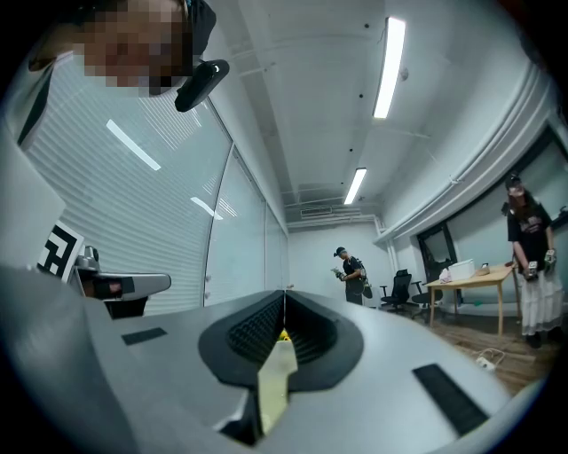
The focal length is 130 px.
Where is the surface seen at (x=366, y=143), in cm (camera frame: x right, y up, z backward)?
(143.9, 143.8, -192.9)

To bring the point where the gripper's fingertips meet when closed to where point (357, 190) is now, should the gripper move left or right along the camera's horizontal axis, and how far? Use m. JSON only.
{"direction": "right", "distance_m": 1.437}

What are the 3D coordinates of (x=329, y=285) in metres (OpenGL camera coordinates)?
(1.147, -1.575, -3.182)

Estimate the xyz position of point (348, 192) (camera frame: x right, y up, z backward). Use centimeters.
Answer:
(128.7, 65.2, -254.5)

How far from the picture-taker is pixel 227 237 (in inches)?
37.28

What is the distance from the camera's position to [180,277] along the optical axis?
505mm

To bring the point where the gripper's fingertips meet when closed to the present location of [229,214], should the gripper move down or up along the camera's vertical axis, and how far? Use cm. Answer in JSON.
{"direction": "up", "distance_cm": 13.8}

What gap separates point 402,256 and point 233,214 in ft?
12.23

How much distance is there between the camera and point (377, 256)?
3.15 m

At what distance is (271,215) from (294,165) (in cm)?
112.1

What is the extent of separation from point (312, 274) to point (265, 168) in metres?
2.78

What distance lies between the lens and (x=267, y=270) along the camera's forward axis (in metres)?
1.74

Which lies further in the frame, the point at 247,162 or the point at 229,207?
the point at 247,162

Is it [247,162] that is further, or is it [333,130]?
[333,130]

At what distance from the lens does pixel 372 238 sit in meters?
3.37

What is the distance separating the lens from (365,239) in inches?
134.16

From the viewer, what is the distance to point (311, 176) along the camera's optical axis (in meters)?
2.92

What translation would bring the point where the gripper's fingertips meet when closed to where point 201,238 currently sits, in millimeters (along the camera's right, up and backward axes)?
(-462, -22, -579)

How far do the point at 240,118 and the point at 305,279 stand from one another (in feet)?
11.69

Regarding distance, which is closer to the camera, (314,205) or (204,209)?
(204,209)

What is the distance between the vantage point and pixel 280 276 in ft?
7.76

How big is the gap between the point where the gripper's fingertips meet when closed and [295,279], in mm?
3610

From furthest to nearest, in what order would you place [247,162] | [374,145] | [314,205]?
[314,205] > [374,145] > [247,162]

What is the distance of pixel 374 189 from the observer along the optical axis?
9.994ft

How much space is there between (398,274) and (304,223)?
2.68m

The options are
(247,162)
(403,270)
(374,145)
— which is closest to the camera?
(247,162)

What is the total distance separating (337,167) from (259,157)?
1.69 m
